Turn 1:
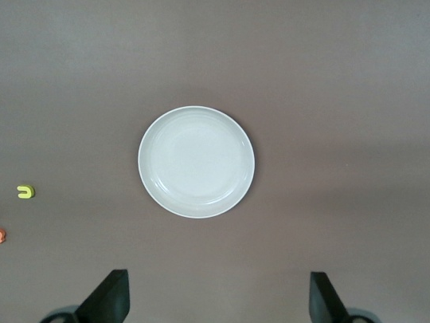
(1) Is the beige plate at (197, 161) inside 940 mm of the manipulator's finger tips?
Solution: yes
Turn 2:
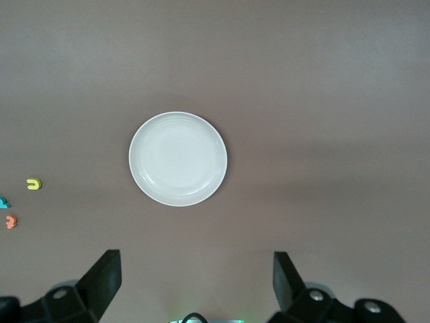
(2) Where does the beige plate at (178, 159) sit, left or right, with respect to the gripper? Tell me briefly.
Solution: Easy: left.
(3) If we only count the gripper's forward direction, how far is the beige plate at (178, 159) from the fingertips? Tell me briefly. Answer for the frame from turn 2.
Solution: 389 mm forward.
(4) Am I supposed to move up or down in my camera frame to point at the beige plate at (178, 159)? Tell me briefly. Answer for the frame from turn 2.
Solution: Direction: up.
